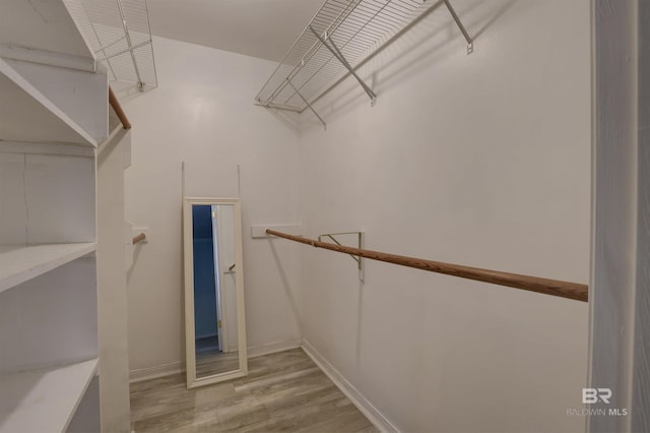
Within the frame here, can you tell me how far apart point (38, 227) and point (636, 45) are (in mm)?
1251

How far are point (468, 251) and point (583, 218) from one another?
404mm

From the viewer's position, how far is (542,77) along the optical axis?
3.13ft

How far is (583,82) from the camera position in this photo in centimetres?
85

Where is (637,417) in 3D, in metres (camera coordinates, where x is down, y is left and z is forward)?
(0.23, -0.35, 0.32)

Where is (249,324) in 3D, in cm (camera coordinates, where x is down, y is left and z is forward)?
(96, 67, 250)

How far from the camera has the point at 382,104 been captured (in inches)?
65.1

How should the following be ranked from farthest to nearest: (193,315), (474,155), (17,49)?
(193,315) > (474,155) > (17,49)

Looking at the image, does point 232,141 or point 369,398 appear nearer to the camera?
point 369,398

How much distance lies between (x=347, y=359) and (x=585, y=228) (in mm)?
1634

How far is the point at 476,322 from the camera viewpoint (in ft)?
3.84

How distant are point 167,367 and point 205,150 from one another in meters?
1.75

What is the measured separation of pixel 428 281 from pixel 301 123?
75.1 inches

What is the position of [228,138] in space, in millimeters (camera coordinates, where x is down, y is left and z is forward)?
(-667, 833, 2414)

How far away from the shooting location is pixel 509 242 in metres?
1.05

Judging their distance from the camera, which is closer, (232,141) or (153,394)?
(153,394)

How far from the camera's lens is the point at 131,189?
211cm

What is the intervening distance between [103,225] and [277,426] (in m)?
1.47

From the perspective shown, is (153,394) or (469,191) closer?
(469,191)

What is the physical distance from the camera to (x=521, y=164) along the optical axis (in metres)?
1.01

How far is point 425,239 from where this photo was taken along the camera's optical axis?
54.6 inches

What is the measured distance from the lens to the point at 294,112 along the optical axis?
2.67m

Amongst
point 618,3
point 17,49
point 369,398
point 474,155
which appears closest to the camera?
point 618,3
